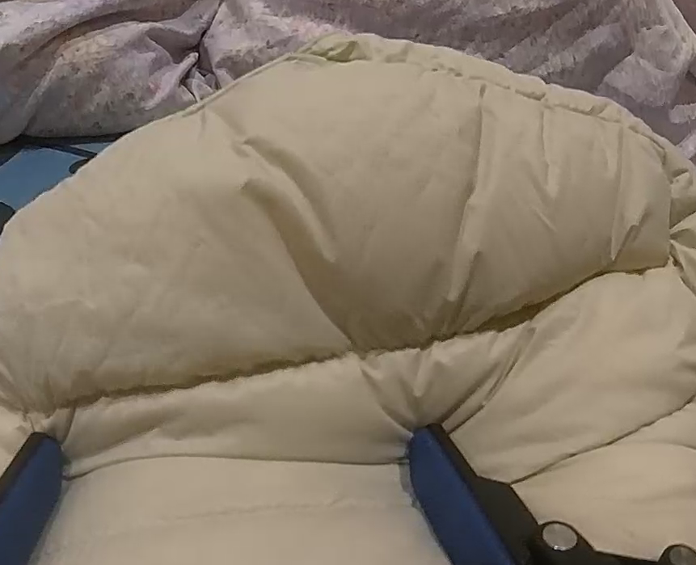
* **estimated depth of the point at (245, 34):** 29cm.
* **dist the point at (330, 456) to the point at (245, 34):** 27cm.
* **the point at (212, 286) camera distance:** 9cm.
